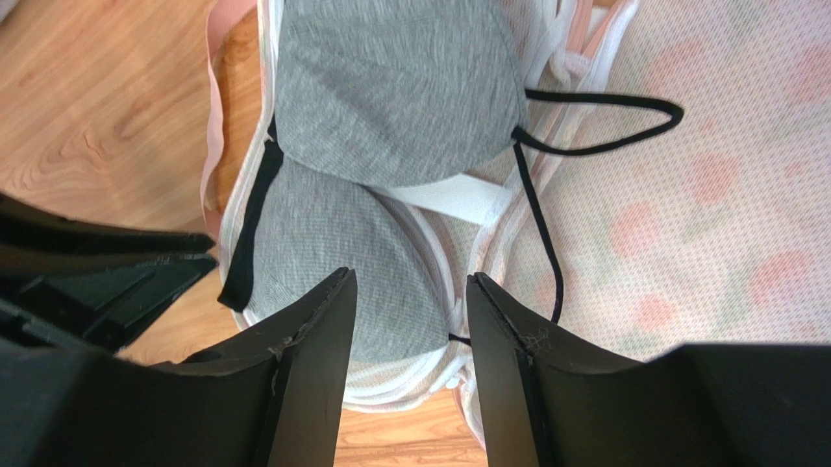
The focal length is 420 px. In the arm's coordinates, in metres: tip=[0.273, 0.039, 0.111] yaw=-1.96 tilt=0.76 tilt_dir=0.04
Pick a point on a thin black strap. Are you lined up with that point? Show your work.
Thin black strap: pixel (607, 100)
Going straight down, the gripper lands at: (468, 232)
Offset right in the picture ≈ 0.064 m
Offset up in the picture ≈ 0.067 m
Picture right, in the arm's axes = (cos(yaw), sin(yaw)) = (cos(-1.96), sin(-1.96)) = (-0.379, -0.925)
Picture up, in the arm's axes = (-sin(yaw), cos(yaw)) = (0.925, -0.379)
Move = offset right * picture right + offset up * picture up = 0.064 * (-0.379, -0.925) + 0.067 * (0.925, -0.379) = (0.038, -0.085) m
Target = tip + move = (0.273, 0.039) + (0.038, -0.085) = (0.311, -0.046) m
Distance to move = sqrt(0.038^2 + (-0.085)^2) = 0.093 m
Lined up (within 0.02 m)? 0.093 >= 0.02, so no
